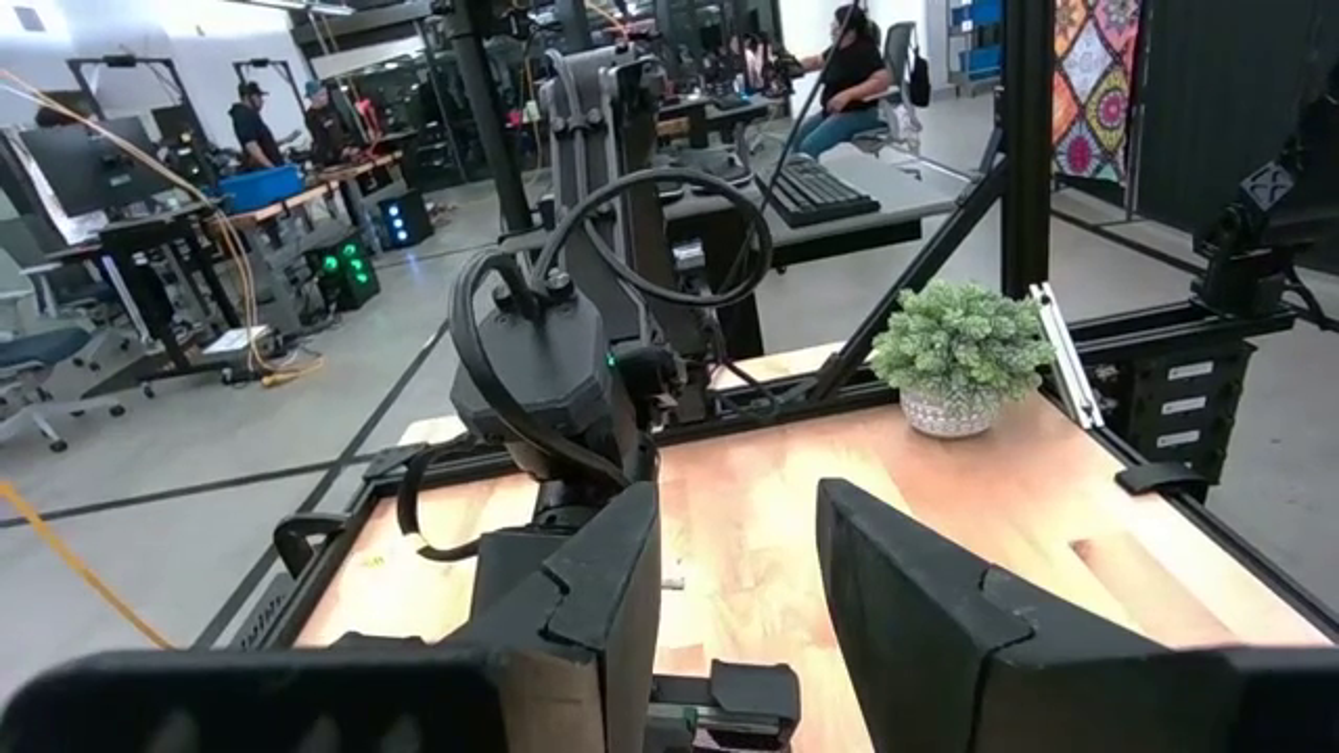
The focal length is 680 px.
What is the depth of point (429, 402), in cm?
311.1
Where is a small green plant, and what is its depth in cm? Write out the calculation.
Position in the image: (959, 348)
Endpoints: (890, 325), (1037, 366)
Size in the image = √((1037 − 890)² + (366 − 325)²) = 153 px
Physical size ≈ 13.0 cm
Distance = focal length × physical size ÷ size in the image = 680 × 13.0 ÷ 153 = 57.8 cm
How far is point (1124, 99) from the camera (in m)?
3.328
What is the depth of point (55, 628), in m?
2.094
